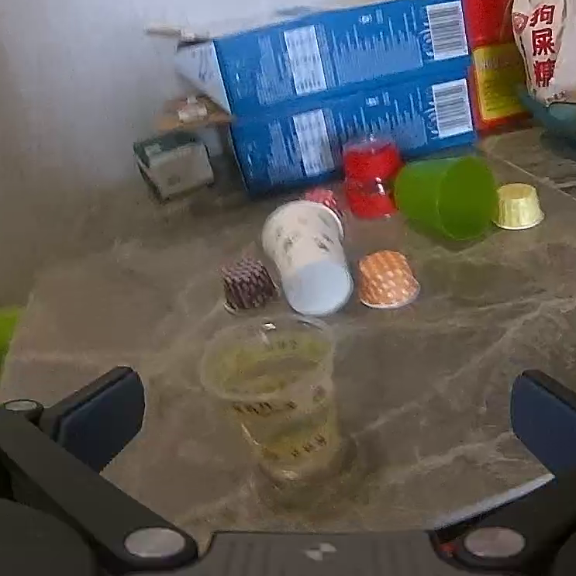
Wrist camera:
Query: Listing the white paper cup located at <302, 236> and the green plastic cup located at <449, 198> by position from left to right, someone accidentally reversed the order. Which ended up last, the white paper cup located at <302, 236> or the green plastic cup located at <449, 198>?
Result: the white paper cup
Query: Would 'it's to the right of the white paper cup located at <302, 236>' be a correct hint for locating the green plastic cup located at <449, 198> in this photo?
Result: yes
